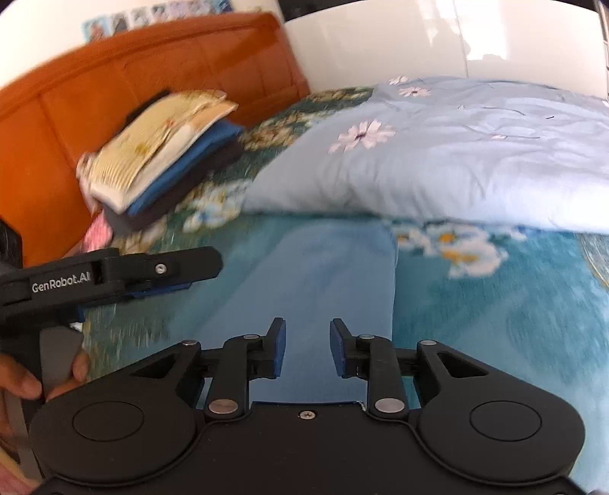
Question: Tell me how far into the scene the teal floral bedspread @ (514, 304) sits, measured from the camera.
Answer: Approximately 22.0 centimeters

Question: How much extra depth does the surface at (172, 195) have over the surface at (225, 482)?
Answer: Approximately 62.2 centimeters

Question: From where the camera stands, is the surface at (199, 31) or the surface at (436, 157) closer?
Answer: The surface at (436, 157)

